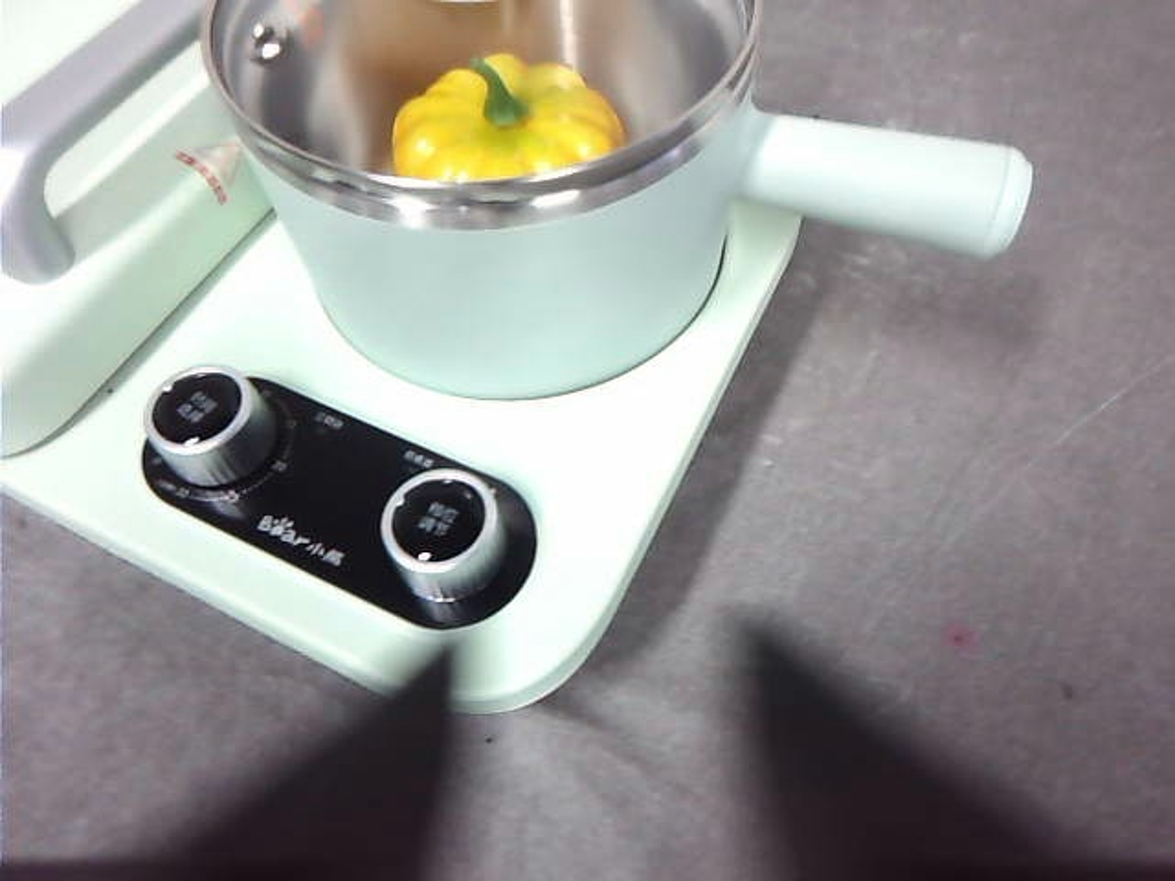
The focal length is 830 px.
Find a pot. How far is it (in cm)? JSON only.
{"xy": [537, 285], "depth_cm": 22.9}
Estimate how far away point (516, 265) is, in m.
0.222
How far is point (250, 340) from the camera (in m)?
0.292
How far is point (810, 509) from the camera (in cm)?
31.8
